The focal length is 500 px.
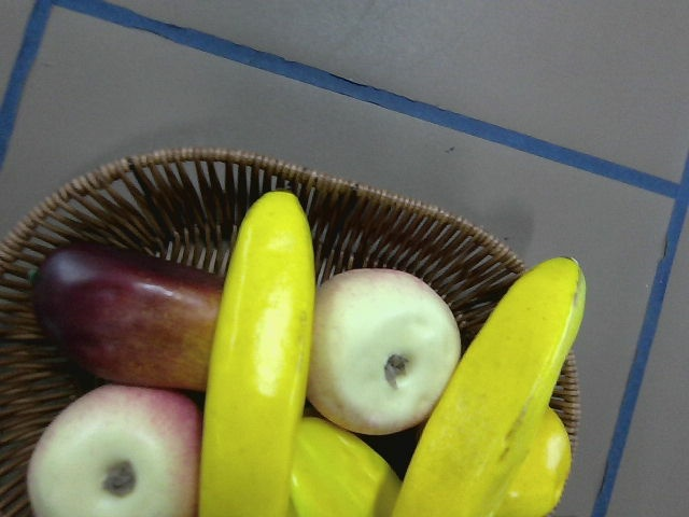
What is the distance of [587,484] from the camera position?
1.044 ft

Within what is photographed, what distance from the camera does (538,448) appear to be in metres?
0.23

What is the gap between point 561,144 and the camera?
31.0cm

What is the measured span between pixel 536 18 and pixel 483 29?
0.115ft

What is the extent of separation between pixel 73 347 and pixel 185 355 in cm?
5.0

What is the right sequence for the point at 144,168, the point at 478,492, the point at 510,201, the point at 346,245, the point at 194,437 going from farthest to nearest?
the point at 510,201, the point at 346,245, the point at 144,168, the point at 194,437, the point at 478,492

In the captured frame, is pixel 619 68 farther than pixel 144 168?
Yes

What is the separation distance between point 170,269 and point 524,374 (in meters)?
0.16

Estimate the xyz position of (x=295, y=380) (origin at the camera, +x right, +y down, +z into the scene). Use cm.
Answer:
(-2.0, 4.9, 19.6)

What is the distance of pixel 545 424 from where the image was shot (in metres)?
0.24

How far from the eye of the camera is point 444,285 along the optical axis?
0.944 ft

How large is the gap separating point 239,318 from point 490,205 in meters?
0.18

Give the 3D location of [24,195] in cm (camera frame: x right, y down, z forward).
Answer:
(-17.4, -3.3, 26.9)

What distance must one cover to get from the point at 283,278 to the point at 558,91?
0.22 meters

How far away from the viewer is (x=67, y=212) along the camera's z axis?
23.8 centimetres

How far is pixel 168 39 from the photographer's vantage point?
277mm

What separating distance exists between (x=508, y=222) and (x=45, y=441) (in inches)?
10.49

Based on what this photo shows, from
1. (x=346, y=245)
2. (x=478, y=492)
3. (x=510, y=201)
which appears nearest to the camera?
(x=478, y=492)

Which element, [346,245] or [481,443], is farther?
[346,245]

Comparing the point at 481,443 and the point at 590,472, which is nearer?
the point at 481,443

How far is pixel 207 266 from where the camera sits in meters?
0.27

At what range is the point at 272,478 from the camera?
18.9 centimetres

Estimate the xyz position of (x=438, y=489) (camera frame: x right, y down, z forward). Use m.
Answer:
(0.036, 0.091, 0.194)
